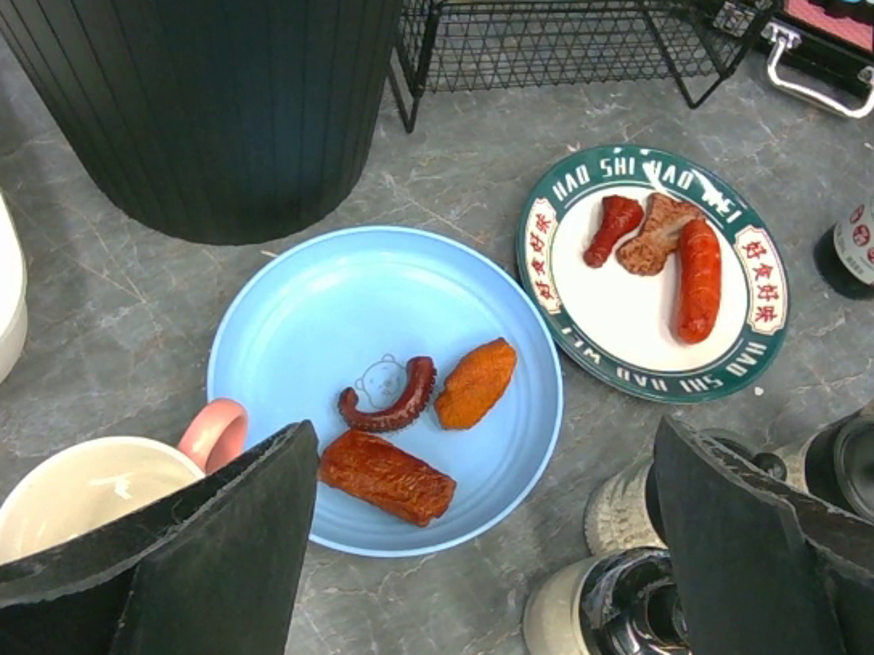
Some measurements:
Measuring the gap starting at the pink handle and ending at the gripper, which direction would the ruler point, from the camera's view, left or right? -> right
Would packing the pink handle away shrink the tally of items right of the gripper in the camera's view? -> no
